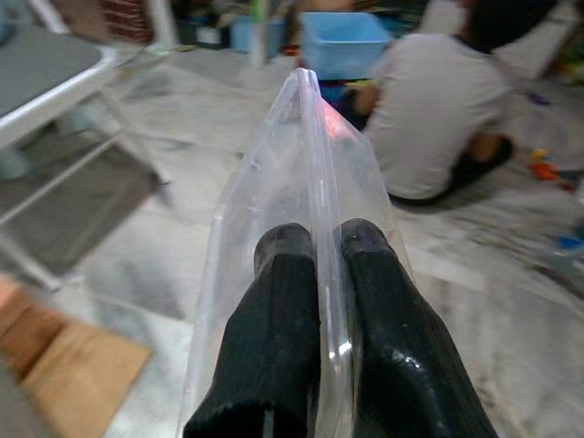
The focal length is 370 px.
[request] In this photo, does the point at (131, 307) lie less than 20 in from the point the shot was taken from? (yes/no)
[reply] no
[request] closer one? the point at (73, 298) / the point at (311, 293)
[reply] The point at (311, 293), I think.
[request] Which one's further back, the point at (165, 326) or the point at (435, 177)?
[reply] The point at (435, 177) is deeper.
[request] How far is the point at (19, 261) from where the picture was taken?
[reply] Close to 31.9 in.
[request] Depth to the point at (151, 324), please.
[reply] Roughly 33.3 in from the viewpoint.
